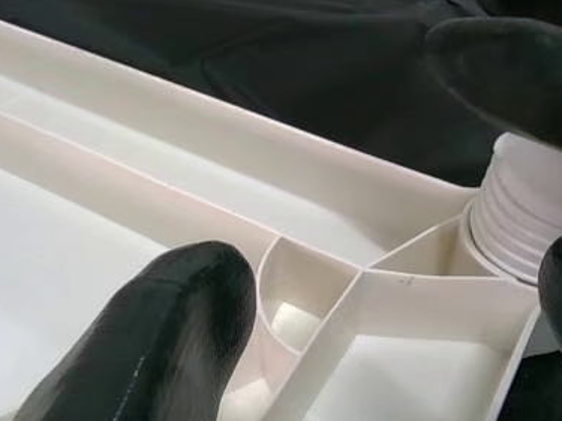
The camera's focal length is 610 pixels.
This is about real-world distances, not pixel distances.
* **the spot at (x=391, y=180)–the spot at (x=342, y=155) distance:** 2.1 cm
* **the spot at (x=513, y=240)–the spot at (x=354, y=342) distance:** 5.7 cm
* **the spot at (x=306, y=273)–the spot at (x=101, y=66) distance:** 13.9 cm
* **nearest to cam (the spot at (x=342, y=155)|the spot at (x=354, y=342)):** the spot at (x=354, y=342)
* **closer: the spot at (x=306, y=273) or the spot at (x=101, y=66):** the spot at (x=306, y=273)
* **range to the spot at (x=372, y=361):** 18.0 cm
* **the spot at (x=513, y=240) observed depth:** 17.5 cm
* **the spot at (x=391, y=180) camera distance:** 22.2 cm
